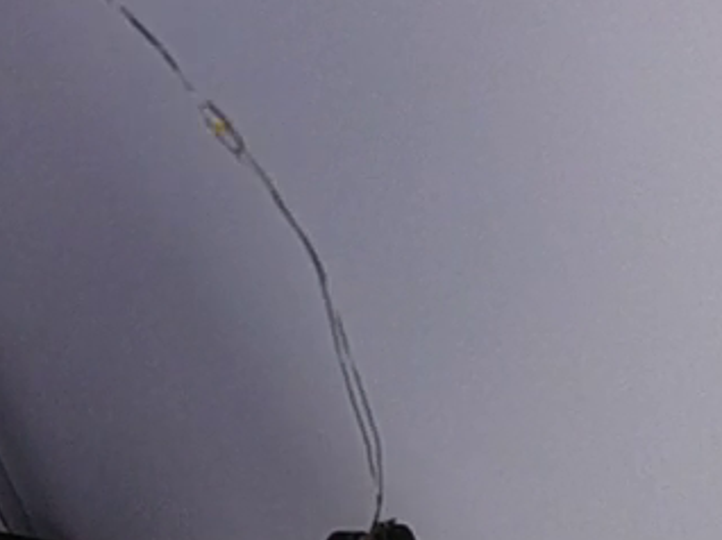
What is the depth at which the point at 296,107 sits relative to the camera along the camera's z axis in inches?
17.32

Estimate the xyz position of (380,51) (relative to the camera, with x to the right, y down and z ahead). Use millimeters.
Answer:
(11, -120, 420)

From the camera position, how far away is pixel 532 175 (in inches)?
15.46

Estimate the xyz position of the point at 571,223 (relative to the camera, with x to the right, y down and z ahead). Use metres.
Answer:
(0.106, -0.022, 0.386)

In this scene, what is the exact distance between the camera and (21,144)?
519 mm

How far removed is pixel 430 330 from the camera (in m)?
0.415

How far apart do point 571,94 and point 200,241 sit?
0.231 m

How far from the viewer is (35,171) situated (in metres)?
0.513

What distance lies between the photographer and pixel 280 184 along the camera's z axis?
444mm

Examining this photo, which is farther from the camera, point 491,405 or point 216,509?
point 216,509

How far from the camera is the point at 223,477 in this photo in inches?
18.19

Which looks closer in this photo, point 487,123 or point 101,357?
point 487,123

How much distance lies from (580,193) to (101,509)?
0.367m

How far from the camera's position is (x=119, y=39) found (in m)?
0.486

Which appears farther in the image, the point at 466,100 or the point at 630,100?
the point at 466,100

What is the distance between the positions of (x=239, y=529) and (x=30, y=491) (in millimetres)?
173
